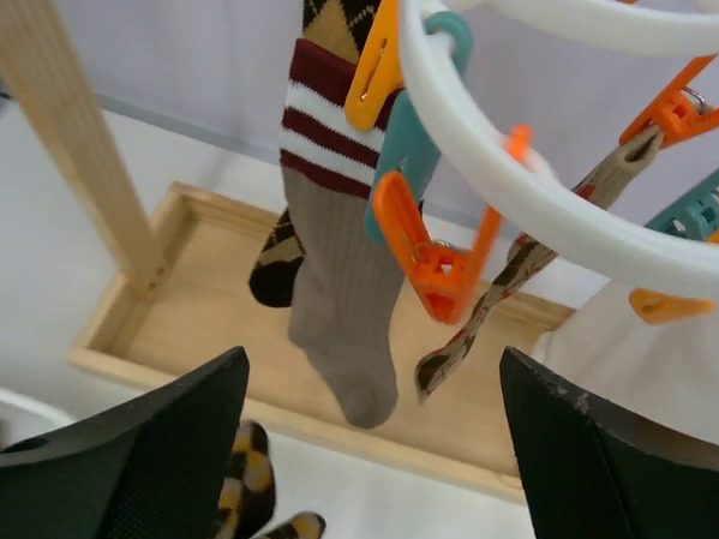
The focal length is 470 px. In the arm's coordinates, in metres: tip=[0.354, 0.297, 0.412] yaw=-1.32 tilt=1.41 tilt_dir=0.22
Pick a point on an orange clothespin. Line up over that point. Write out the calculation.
Orange clothespin: pixel (670, 111)
Going straight down, the gripper lands at: (310, 501)
Error right in the picture ≈ 0.111 m
Error up in the picture ≈ 0.095 m
Picture right, in the arm's axes = (cos(yaw), sin(yaw)) = (cos(-1.32), sin(-1.32)) = (0.248, -0.969)
Picture up, in the arm's axes = (-sin(yaw), cos(yaw)) = (0.969, 0.248)
Move = error right × picture right + error up × picture up = 0.111 × (0.248, -0.969) + 0.095 × (0.969, 0.248) = (0.120, -0.084) m
New position = tip + move = (0.354, 0.297) + (0.120, -0.084) = (0.474, 0.213) m
Distance to move = √(0.120² + (-0.084)²) = 0.146 m
Already lined up (within 0.02 m)? 0.146 ≥ 0.02, so no
